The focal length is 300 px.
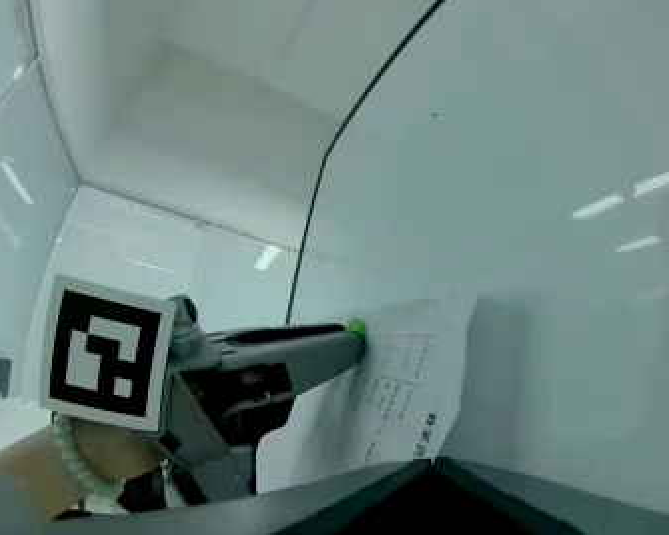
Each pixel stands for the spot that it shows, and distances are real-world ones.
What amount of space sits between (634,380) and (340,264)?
30.7cm

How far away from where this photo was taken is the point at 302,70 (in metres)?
2.64

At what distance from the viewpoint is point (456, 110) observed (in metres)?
0.20

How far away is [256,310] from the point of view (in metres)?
2.63

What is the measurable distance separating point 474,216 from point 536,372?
0.296ft

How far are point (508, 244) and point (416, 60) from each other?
328 mm

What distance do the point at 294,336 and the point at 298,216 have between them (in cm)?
275.1

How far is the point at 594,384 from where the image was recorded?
0.06 meters

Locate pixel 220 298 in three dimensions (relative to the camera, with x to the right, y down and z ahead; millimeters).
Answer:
(-935, 235, 2537)

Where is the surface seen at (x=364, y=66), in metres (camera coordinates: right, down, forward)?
(0.167, -1.752, 2.474)

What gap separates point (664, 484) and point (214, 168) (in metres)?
2.98

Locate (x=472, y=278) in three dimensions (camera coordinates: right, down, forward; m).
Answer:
(0.066, 0.004, 0.135)

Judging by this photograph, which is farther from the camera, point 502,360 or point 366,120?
point 366,120

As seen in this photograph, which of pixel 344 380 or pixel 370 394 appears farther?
pixel 344 380

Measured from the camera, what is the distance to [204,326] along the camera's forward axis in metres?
2.44

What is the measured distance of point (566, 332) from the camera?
8.0 centimetres

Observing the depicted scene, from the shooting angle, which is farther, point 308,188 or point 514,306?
point 308,188

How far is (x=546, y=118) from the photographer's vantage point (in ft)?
0.38

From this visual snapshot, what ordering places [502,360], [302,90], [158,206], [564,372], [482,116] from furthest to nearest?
[302,90] → [158,206] → [482,116] → [502,360] → [564,372]

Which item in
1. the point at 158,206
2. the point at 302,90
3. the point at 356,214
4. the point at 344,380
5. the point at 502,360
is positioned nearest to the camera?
the point at 502,360

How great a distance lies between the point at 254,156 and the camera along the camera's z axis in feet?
9.20

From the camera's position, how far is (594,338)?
6.9 cm

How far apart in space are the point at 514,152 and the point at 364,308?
16.3 cm
